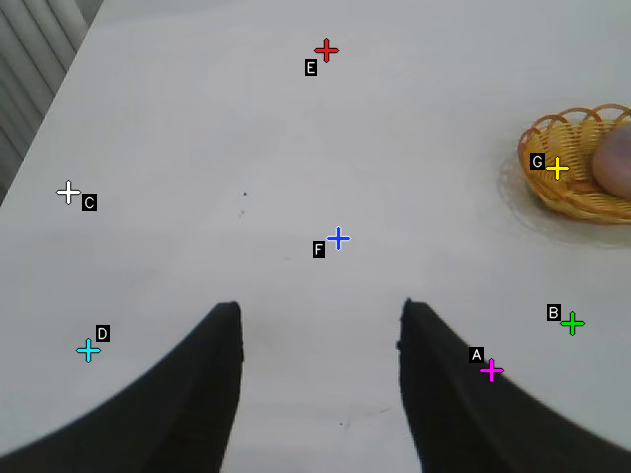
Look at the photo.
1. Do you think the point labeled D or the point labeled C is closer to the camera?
The point labeled D
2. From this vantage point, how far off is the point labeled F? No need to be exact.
16 inches
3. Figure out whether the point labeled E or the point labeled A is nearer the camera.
The point labeled A
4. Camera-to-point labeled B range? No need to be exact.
15 inches
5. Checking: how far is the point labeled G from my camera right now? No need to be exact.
18 inches
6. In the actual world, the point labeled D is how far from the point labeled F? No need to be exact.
8 inches
